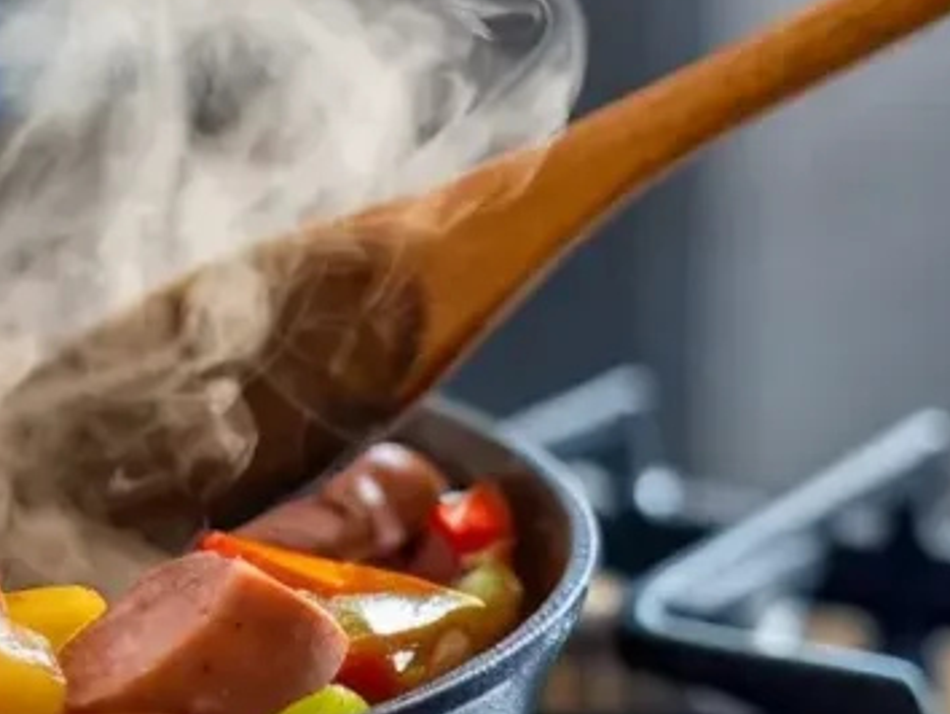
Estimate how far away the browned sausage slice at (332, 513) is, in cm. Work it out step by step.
Edges: (275, 547), (424, 456)
Real size: about 2.7 cm
Size in pixels = sqrt((424 - 275)^2 + (547 - 456)^2) = 175 px
Focal length: about 6760 px
Depth = focal length * real size / size in pixels = 6760 * 2.7 / 175 = 104.3 cm
